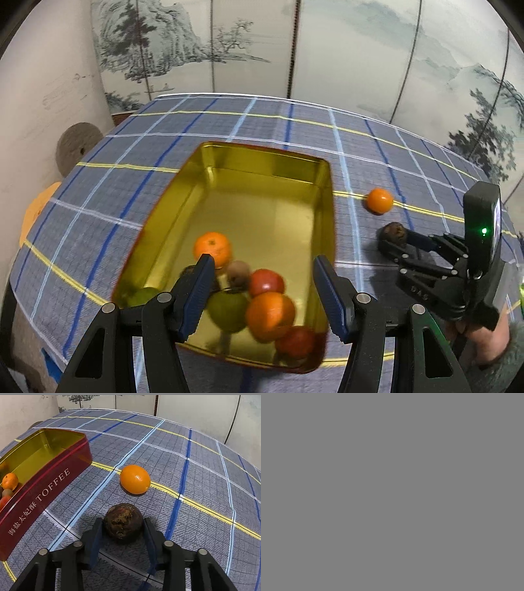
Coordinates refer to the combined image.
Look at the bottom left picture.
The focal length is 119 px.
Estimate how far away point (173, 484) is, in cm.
16.3
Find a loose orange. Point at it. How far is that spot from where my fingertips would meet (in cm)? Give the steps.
Where the fingertips would meet: at (123, 523), depth: about 12.9 cm
Loose orange: at (135, 479), depth: about 13.3 cm
Forward = object depth - fingertip depth = 13.3 - 12.9 = 0.4 cm
Right of the fingertips: about 1.4 cm
Down from the fingertips: about -4.9 cm
Distance = sqrt(forward^2 + right^2 + down^2) = sqrt(0.4^2 + 1.4^2 + (-4.9)^2) = 5.1 cm
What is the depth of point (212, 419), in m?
0.45
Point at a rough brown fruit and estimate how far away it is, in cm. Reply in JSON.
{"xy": [123, 523], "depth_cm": 10.2}
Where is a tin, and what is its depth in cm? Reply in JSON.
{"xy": [45, 494], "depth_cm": 13.0}
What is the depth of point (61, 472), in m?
0.14
